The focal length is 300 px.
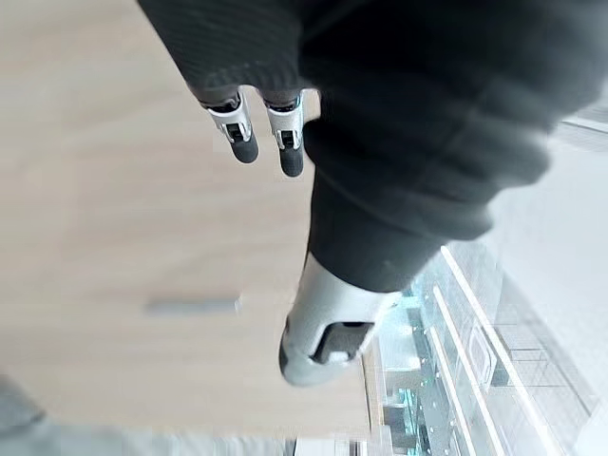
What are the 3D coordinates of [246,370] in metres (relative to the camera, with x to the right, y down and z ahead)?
(-0.105, 0.204, 0.482)

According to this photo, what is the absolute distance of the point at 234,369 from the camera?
487mm

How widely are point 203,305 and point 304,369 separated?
39.2 cm

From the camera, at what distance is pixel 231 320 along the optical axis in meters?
0.423

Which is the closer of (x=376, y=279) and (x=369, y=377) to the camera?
(x=376, y=279)

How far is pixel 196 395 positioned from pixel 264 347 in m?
0.228

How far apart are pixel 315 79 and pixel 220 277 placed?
1.198 ft

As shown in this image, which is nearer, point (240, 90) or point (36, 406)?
point (240, 90)

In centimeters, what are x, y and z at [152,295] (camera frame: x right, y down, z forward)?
(-22.7, 7.4, 42.6)

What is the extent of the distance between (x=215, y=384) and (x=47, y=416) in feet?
1.684

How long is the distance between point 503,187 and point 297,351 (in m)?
0.051

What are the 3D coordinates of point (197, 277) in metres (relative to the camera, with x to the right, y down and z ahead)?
(-0.153, 0.045, 0.399)

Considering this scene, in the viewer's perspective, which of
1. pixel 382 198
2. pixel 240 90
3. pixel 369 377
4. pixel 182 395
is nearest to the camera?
pixel 382 198

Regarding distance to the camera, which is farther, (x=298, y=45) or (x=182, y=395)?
(x=182, y=395)

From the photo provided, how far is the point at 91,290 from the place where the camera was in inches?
17.32

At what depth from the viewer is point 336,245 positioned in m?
0.064

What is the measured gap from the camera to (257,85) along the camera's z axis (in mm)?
92

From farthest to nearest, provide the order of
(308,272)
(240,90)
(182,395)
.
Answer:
(182,395) → (240,90) → (308,272)

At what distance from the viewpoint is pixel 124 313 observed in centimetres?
45.6

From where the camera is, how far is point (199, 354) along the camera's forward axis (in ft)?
1.570

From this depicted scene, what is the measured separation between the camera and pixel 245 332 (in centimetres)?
43.1

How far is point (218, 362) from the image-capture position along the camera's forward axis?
1.582ft

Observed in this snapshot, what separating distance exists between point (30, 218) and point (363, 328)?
0.495 meters
